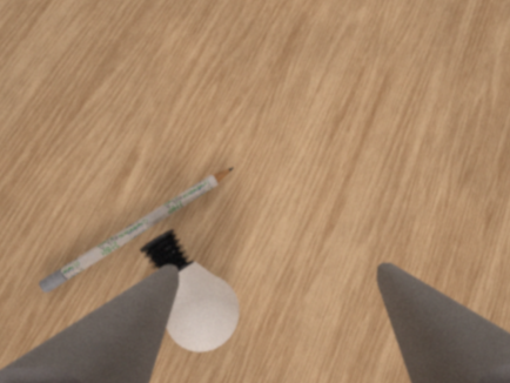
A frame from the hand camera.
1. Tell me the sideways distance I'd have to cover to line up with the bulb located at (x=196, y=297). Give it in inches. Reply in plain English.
Centering the tool tip on the bulb located at (x=196, y=297) calls for a sideways translation of 1.8 in left.
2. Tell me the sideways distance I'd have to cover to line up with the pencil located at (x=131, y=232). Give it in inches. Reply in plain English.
Centering the tool tip on the pencil located at (x=131, y=232) calls for a sideways translation of 3.9 in left.
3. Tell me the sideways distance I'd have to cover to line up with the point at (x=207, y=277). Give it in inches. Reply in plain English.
Centering the tool tip on the point at (x=207, y=277) calls for a sideways translation of 1.7 in left.
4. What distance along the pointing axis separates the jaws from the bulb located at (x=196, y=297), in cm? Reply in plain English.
The bulb located at (x=196, y=297) lies ahead of the gripper tips, along the gripper axis, by 9.8 cm.
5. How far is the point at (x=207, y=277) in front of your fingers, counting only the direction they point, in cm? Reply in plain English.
Along where the gripper points, the separation between its tips and the point at (x=207, y=277) is 11.3 cm.
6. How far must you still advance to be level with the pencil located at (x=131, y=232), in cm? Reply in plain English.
Counting only the direction the gripper points, the pencil located at (x=131, y=232) is ahead of the jaw tips by 14.1 cm.
